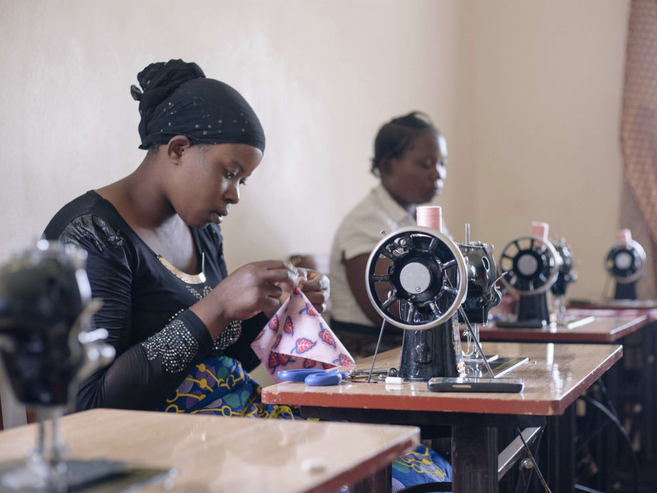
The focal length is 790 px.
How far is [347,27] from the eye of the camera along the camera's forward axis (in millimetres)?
3844

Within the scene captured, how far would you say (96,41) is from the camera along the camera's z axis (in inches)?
87.9

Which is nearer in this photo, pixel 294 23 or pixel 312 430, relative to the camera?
pixel 312 430

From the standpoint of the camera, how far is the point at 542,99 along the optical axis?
17.4 ft

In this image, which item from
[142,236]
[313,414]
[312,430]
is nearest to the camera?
[312,430]

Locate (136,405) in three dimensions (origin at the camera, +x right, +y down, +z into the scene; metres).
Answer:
(-0.40, 0.33, 1.62)

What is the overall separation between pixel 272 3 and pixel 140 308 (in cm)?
177

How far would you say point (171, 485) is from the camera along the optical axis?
77 centimetres

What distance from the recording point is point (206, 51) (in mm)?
2764

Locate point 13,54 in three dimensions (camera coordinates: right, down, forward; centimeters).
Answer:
(-78, -47, 193)

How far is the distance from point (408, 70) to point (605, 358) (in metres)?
3.00

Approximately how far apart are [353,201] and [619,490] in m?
1.79

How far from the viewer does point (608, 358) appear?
1.91m

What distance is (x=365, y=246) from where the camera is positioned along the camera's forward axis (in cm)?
298

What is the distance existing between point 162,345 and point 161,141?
0.55 metres

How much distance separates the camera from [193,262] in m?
2.09

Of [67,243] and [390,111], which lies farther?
[390,111]

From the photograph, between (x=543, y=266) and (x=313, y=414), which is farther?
(x=543, y=266)

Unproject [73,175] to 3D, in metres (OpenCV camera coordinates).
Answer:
(-0.69, -0.19, 2.14)

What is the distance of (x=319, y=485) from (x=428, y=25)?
4.46m

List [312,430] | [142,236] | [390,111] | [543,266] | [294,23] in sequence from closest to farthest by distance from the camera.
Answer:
[312,430] < [142,236] < [543,266] < [294,23] < [390,111]

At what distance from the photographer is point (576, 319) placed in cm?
303

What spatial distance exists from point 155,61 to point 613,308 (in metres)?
2.50
